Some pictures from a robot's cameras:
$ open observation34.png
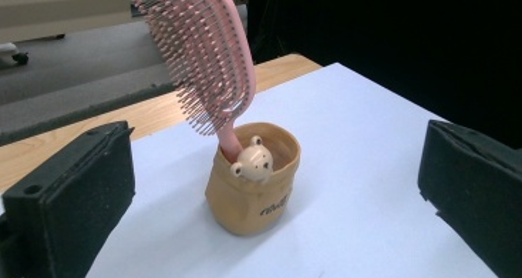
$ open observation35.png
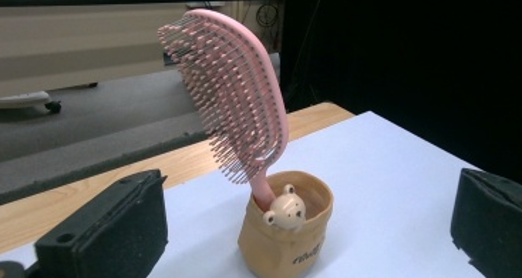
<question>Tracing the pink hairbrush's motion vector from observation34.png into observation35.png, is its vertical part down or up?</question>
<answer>Down.</answer>
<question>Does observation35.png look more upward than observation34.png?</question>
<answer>Yes.</answer>
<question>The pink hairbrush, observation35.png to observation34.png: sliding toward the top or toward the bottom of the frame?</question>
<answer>Toward the top.</answer>
